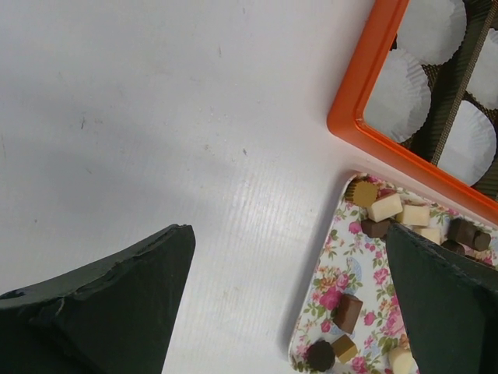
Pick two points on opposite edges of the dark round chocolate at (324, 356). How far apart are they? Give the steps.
Physical span ≈ 3.0 cm
Edge pixels: (306, 356), (334, 356)
Span in the image = 334 − 306 = 28 px
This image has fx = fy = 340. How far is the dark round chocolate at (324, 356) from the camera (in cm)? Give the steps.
Depth = focal length × physical span / span in the image = 340 × 3.0 / 28 = 36.4 cm
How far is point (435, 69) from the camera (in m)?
0.372
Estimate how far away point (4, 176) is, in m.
0.251
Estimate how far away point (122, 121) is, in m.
0.277
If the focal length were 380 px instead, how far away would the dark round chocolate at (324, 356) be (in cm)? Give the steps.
Depth = focal length × physical span / span in the image = 380 × 3.0 / 28 = 40.7 cm
